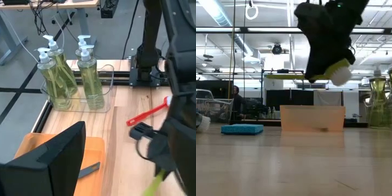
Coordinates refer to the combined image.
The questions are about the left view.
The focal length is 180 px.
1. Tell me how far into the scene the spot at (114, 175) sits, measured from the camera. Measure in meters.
Estimated at 0.501 m.
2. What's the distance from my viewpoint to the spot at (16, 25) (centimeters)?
The spot at (16, 25) sits about 342.2 cm away.
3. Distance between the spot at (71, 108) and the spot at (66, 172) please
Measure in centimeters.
Best guess: 63.1 cm.
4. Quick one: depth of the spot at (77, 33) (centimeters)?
297.3 cm or so.
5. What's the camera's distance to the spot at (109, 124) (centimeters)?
The spot at (109, 124) sits about 62.2 cm away.
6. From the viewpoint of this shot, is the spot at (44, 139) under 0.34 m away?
No.
